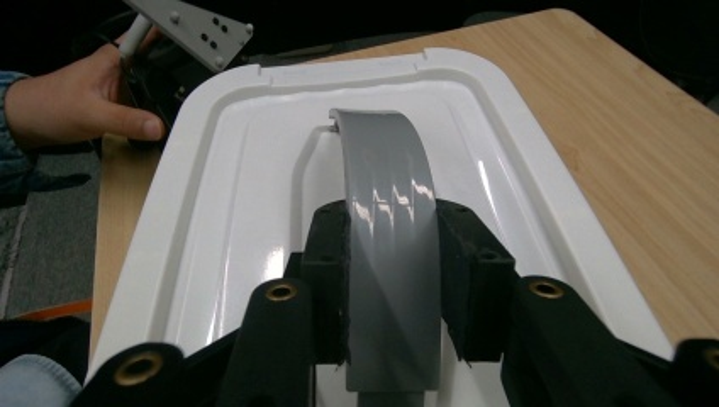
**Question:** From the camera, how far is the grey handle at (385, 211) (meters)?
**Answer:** That's 0.099m.

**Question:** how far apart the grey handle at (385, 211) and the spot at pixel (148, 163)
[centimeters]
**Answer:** ~32.5cm

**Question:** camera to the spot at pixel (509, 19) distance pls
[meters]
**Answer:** It's 0.487m away.

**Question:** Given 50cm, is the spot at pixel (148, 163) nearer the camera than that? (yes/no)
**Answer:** yes

